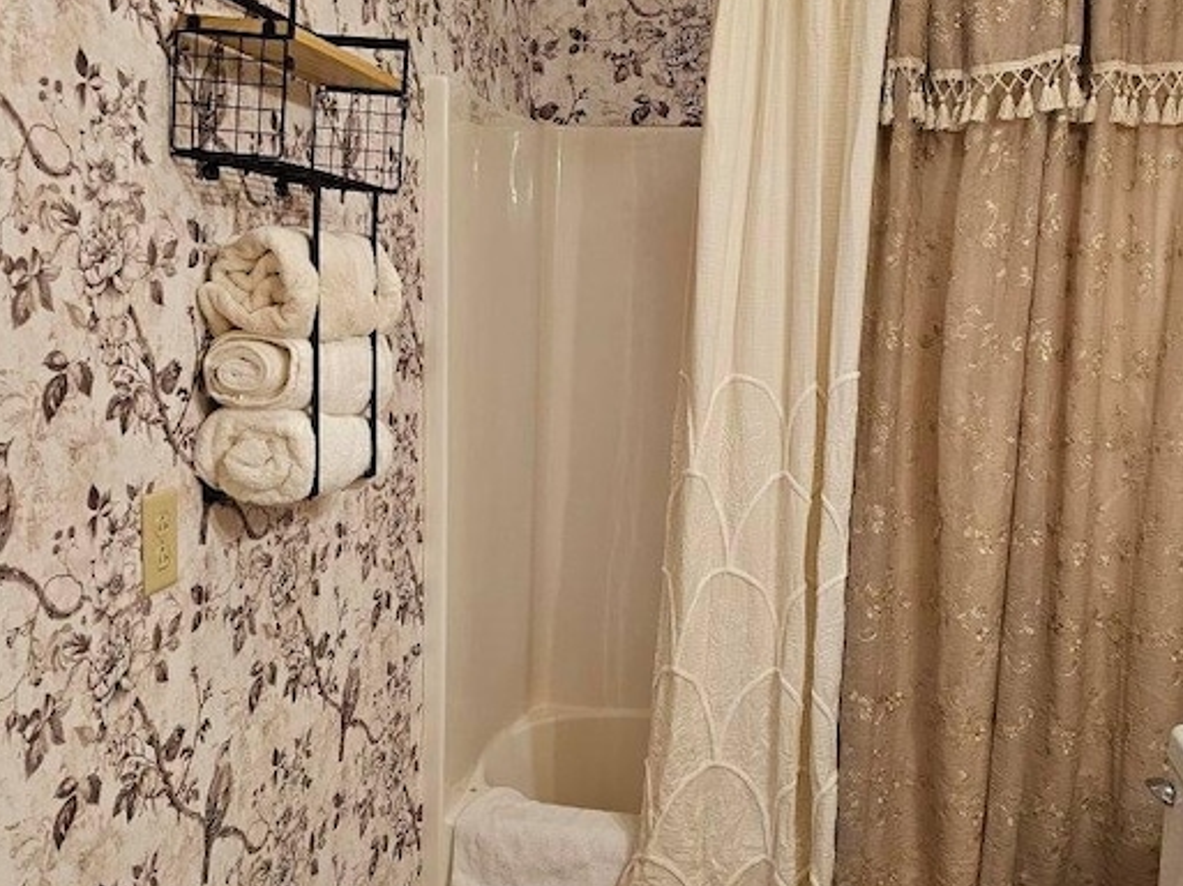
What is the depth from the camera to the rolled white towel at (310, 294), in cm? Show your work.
Opposite edges: (198, 293), (403, 293)
Actual span across the view ≈ 24.2 cm
Span in pixels = 403 − 198 = 205 px
Focal length ≈ 1230 px
Distance = focal length × actual span / span in pixels = 1230 × 24.2 / 205 = 145.2 cm
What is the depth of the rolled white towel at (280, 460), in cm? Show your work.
Opposite edges: (193, 456), (389, 461)
Actual span across the view ≈ 23.1 cm
Span in pixels = √((389 − 193)² + (461 − 456)²) = 196 px
Distance = focal length × actual span / span in pixels = 1230 × 23.1 / 196 = 145.0 cm
